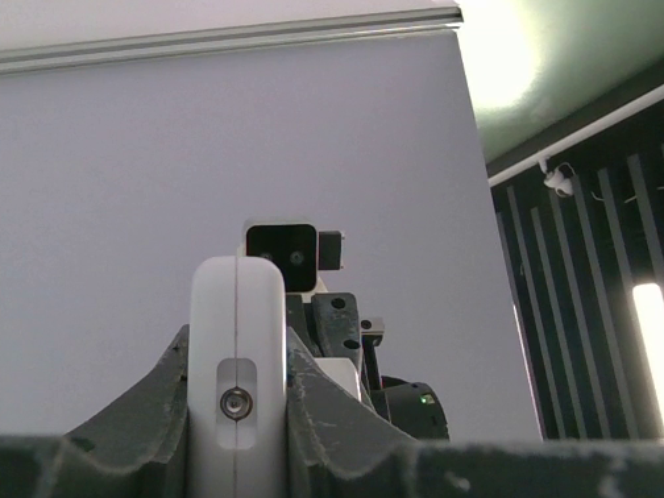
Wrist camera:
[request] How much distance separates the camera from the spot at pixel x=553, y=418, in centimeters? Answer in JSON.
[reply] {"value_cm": 278.0}
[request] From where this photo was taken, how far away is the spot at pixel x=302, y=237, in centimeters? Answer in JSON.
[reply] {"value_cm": 32.9}
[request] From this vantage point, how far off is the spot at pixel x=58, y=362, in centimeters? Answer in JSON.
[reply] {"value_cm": 80.4}
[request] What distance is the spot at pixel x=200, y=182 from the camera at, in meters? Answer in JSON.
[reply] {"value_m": 0.901}
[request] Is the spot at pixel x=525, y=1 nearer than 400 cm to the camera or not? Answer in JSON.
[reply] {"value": true}
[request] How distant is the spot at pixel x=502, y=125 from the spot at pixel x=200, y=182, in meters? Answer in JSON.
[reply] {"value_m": 1.818}
